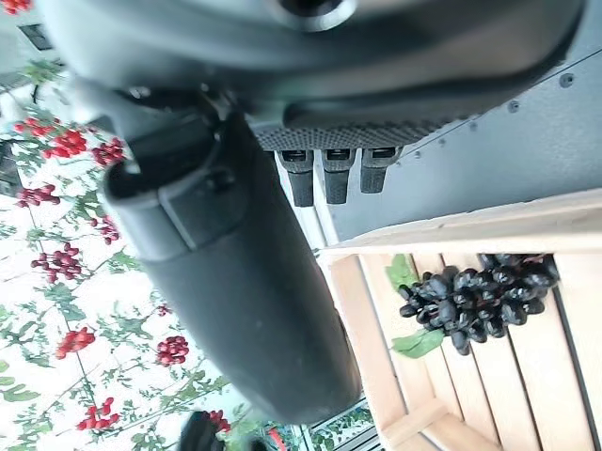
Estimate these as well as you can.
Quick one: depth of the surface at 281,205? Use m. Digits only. 0.068
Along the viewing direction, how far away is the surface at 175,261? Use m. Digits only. 0.060
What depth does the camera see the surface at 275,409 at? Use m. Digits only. 0.082
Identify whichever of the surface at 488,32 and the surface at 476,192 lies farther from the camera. surface at 476,192
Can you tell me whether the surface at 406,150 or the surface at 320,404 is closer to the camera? surface at 320,404
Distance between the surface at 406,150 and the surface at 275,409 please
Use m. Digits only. 0.395
